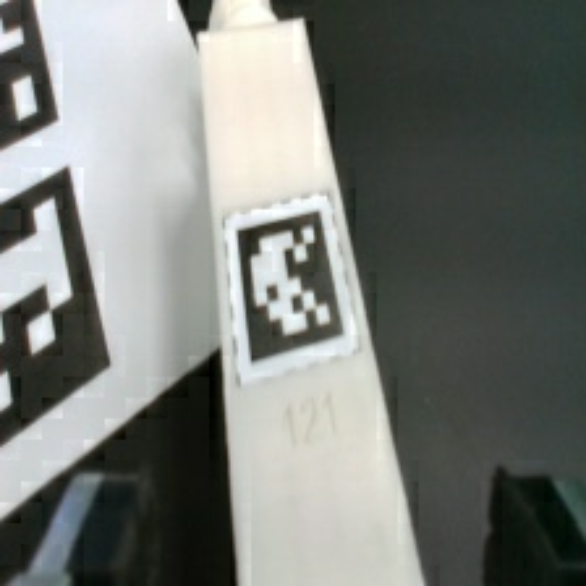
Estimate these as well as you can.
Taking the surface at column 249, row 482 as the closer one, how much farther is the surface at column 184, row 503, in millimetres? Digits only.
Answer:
29
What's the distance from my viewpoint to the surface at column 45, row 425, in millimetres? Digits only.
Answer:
110
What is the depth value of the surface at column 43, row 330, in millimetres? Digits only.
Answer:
119
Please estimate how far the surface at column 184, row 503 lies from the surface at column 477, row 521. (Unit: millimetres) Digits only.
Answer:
76
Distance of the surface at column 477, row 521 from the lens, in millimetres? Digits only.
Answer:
109
